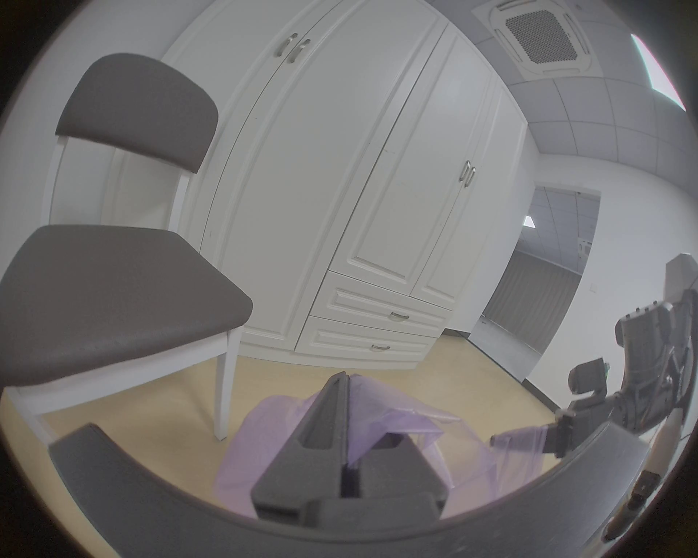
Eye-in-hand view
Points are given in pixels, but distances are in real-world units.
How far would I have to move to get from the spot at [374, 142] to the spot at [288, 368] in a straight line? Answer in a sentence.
The spot at [374, 142] and the spot at [288, 368] are 0.889m apart.
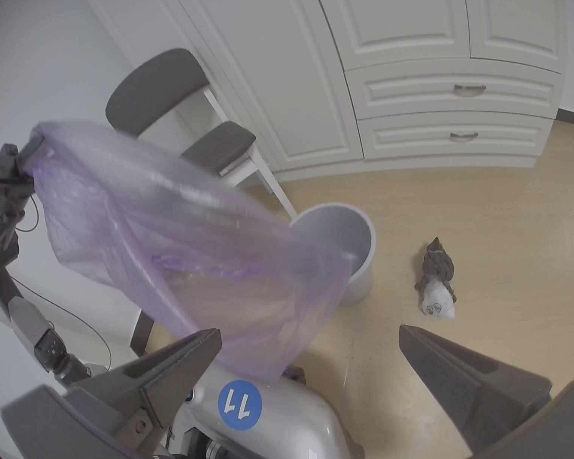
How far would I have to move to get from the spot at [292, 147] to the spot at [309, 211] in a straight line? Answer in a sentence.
The spot at [292, 147] and the spot at [309, 211] are 0.455m apart.
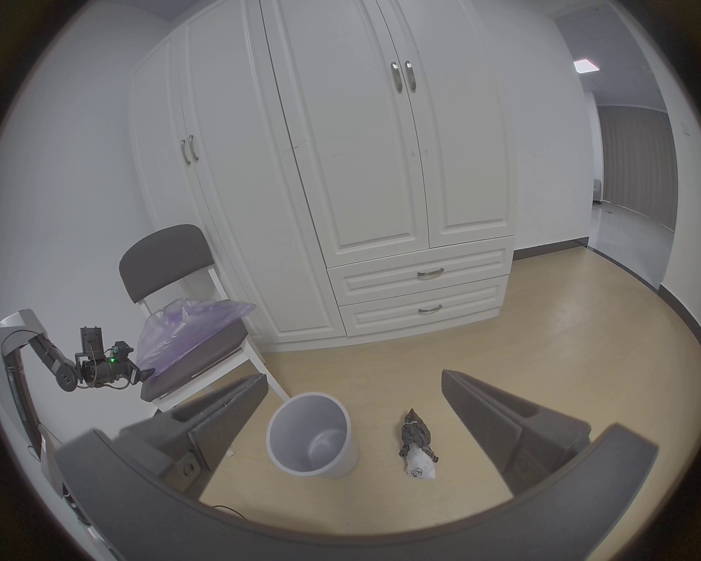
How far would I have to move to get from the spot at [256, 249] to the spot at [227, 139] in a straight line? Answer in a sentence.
The spot at [256, 249] and the spot at [227, 139] are 0.425m apart.
